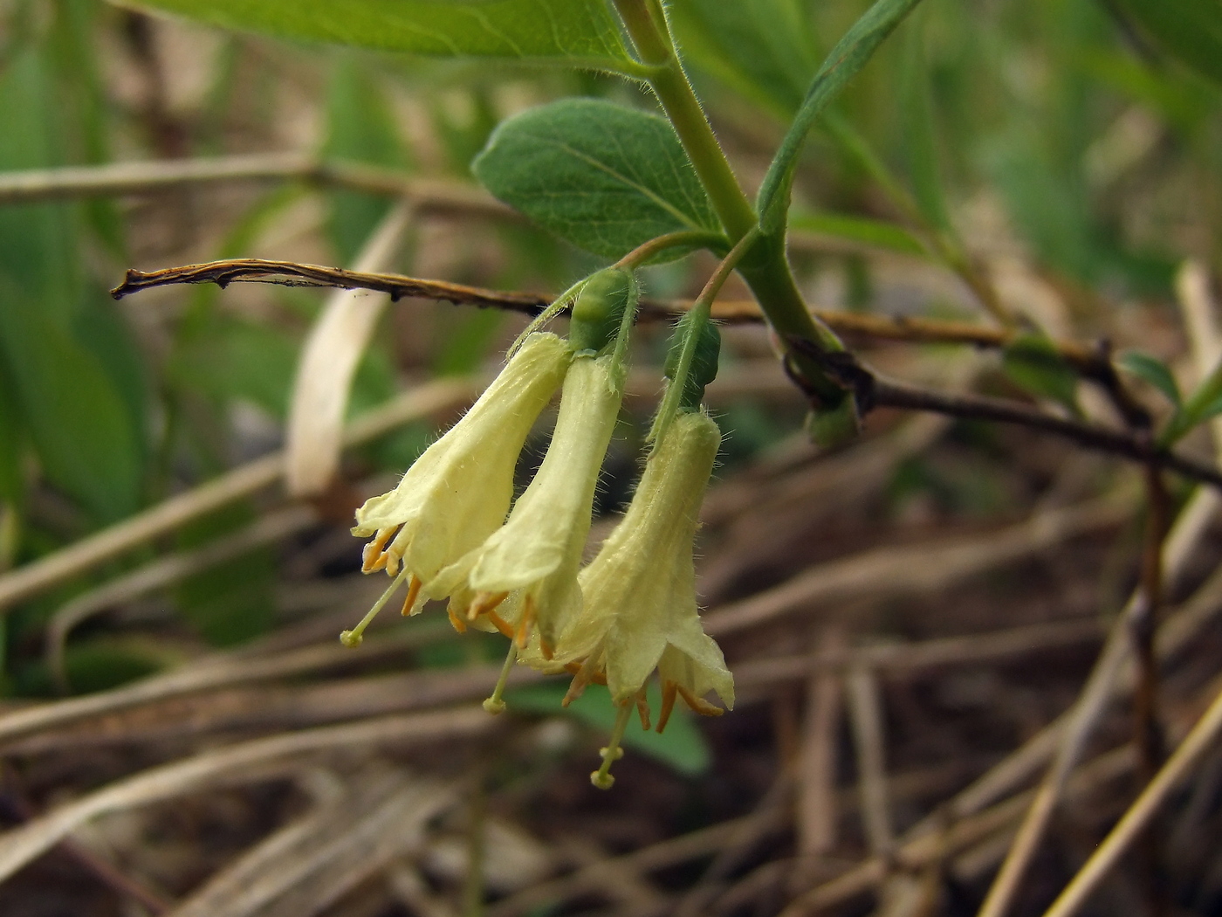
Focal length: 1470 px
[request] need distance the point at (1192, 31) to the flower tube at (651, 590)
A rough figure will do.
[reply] Approximately 49 mm
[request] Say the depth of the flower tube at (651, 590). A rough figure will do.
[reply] Approximately 70 mm
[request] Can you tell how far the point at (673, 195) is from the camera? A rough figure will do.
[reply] Approximately 71 mm
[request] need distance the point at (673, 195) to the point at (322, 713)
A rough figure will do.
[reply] Approximately 49 mm
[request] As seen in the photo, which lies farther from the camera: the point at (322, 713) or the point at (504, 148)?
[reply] The point at (322, 713)
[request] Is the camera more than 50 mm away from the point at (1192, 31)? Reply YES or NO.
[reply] YES
